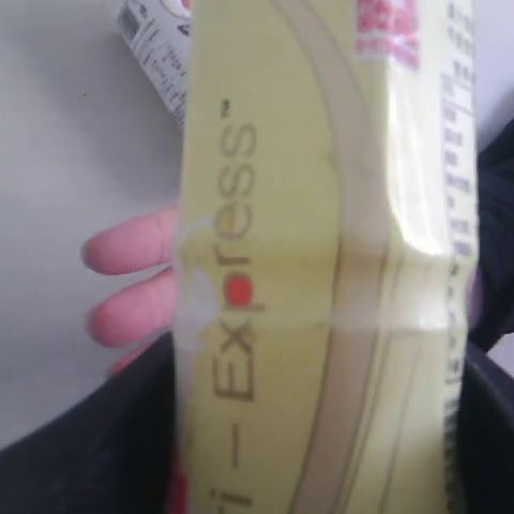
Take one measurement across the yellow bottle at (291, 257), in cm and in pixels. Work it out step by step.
Real span ≈ 5.4 cm
Opposite edges: (176, 257), (477, 257)
Span in pixels = 477 - 176 = 301 px
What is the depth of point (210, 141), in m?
0.09
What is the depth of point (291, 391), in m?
0.08
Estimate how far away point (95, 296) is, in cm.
28.4
